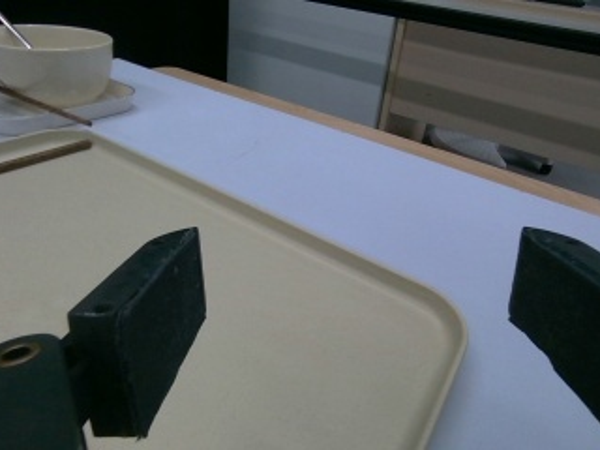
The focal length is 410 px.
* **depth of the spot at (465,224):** 321 millimeters.
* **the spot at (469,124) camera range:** 1352 millimeters.
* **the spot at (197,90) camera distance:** 544 millimeters.
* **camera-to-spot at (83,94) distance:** 431 millimeters.
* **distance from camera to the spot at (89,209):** 290 millimeters.
